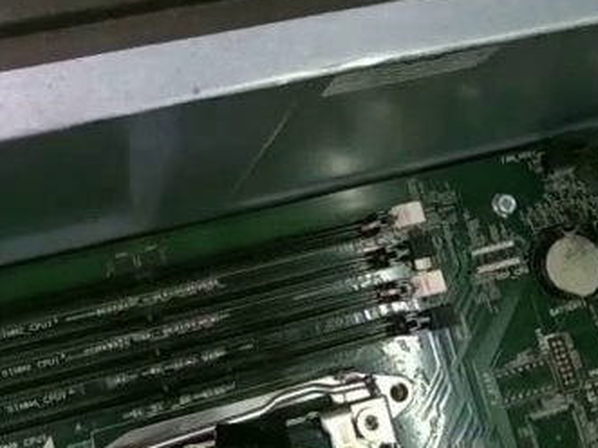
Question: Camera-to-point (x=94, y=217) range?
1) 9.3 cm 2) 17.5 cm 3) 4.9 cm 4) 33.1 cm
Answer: 2)

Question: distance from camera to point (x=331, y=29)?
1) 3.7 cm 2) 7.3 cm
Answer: 2)

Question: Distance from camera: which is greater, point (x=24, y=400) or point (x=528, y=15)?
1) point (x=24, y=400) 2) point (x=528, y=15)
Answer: 1)

